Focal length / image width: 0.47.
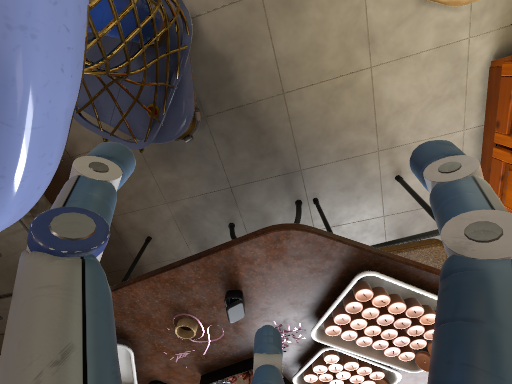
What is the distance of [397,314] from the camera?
19.50 inches

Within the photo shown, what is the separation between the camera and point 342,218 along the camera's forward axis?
1.319 m

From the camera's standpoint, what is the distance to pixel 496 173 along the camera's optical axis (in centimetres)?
106.0

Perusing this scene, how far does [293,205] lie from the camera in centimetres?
130.0

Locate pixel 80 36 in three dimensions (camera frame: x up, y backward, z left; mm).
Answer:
(181, -292, 204)

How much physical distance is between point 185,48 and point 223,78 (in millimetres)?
299

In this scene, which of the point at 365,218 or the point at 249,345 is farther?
the point at 365,218

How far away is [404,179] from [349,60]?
0.612 metres

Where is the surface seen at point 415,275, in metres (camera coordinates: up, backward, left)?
(-0.156, -0.470, -0.298)

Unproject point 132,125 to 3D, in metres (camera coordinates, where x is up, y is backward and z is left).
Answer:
(0.238, -0.899, 0.442)

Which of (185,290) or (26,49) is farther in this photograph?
(185,290)

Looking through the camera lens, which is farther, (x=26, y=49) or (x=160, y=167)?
(x=160, y=167)

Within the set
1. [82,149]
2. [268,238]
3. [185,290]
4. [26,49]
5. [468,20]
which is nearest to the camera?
[26,49]

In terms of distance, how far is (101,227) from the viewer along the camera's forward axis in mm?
72

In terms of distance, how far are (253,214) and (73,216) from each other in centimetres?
127.1

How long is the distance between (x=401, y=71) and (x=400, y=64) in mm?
27

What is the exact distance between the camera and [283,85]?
3.466 ft

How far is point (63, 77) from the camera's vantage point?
0.286 meters

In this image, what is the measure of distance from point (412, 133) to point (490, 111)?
11.46 inches

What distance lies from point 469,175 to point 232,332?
0.594 meters

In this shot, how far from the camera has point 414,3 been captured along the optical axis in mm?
916

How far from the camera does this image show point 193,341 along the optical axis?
1.905ft

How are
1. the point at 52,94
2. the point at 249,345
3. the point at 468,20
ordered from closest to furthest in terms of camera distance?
the point at 52,94 → the point at 249,345 → the point at 468,20
